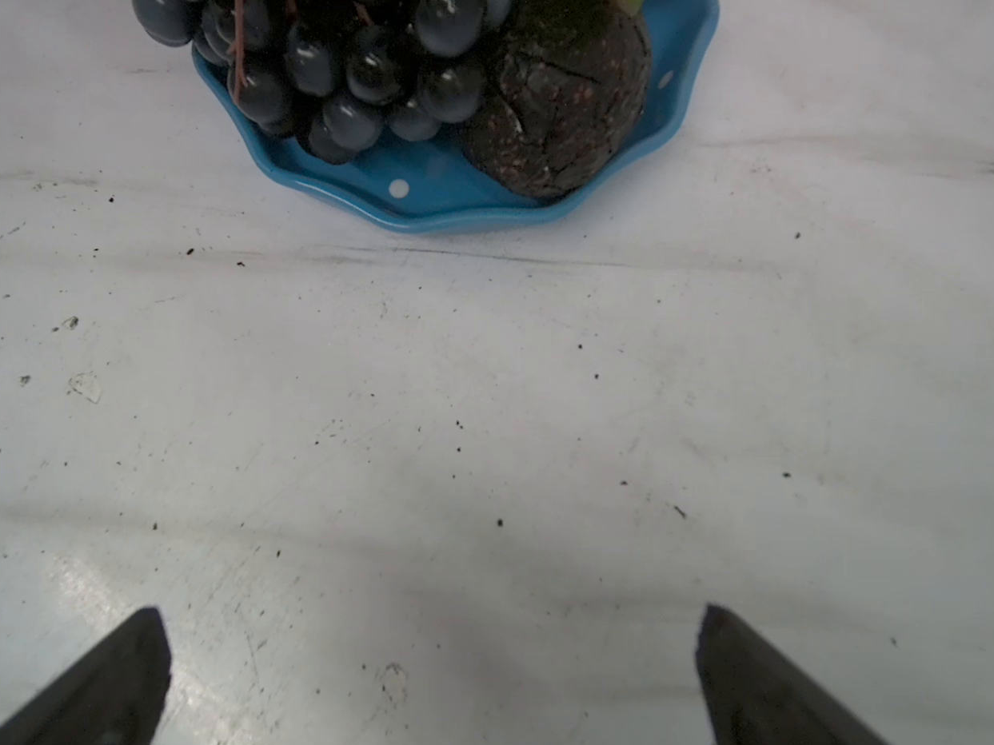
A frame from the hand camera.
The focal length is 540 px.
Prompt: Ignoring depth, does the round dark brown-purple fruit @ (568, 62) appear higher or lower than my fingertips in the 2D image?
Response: Higher.

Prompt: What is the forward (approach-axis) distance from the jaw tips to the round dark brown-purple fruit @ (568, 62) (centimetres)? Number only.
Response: 9.7

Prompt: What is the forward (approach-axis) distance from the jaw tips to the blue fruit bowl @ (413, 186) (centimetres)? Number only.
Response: 13.5

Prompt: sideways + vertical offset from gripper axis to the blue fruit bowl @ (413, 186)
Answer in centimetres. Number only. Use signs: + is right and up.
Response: -0.8, 4.9

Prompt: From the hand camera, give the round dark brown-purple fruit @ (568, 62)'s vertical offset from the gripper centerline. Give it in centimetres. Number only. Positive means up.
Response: 8.7

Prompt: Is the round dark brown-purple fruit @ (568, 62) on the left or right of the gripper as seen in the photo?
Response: right

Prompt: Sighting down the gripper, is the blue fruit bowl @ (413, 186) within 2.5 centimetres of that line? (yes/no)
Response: No.

